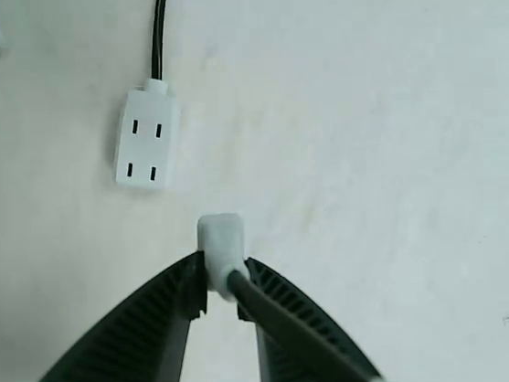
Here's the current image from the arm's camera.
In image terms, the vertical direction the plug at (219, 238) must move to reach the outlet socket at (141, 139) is up.
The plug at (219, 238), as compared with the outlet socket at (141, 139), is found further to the right in the image.
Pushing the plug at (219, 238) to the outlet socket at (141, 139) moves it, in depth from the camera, farther
